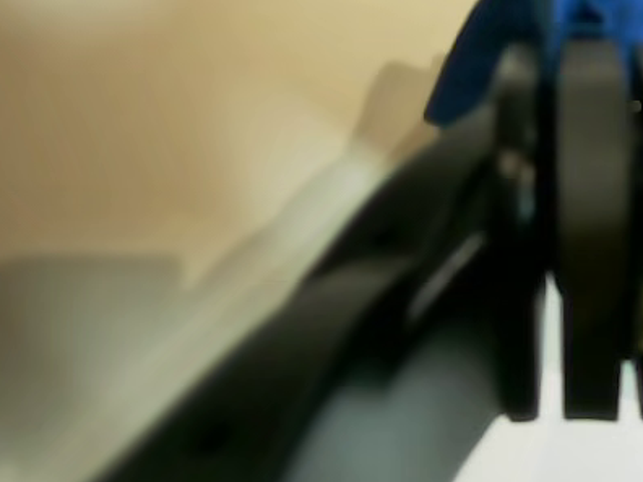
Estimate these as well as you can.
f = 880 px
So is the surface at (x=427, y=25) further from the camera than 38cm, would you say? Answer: No
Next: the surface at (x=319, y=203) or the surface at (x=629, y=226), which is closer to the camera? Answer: The surface at (x=629, y=226)
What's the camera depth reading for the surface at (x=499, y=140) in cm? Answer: ~9.7cm
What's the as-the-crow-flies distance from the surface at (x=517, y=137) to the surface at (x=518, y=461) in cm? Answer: ~10.8cm
